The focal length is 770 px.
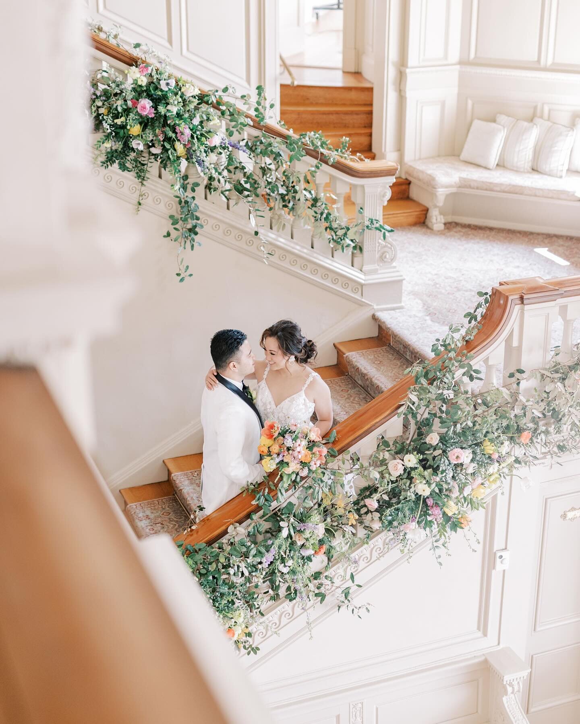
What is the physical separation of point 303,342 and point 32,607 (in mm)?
3572

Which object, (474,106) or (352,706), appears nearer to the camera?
(352,706)

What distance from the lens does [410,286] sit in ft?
19.2

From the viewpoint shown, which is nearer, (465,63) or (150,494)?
(150,494)

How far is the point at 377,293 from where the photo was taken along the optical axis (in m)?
5.24

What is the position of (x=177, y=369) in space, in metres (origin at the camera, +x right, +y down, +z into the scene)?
(-0.72, 0.05, 4.98)

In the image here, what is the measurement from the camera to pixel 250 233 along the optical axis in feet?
15.8

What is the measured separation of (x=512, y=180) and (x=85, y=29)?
7027 mm

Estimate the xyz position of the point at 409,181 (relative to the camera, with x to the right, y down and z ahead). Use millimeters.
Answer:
(1153, -1750, 7508)

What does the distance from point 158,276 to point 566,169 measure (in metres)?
4.30

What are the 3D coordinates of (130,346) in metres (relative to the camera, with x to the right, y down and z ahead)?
(-1.00, -0.10, 4.84)

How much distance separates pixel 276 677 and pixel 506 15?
613cm

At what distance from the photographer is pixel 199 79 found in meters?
5.70

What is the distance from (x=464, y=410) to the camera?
351 cm

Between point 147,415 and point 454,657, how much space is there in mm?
2385

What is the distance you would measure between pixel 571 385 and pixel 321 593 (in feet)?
5.10

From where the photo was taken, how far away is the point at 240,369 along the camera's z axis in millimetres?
3781

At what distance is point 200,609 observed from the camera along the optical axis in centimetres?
39

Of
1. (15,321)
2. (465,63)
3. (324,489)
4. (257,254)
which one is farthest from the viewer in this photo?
(465,63)

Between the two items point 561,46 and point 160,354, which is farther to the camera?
point 561,46

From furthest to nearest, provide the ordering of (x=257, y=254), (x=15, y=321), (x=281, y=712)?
(x=257, y=254) > (x=281, y=712) > (x=15, y=321)

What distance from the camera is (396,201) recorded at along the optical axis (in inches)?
294

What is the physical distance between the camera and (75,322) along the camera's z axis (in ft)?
1.31
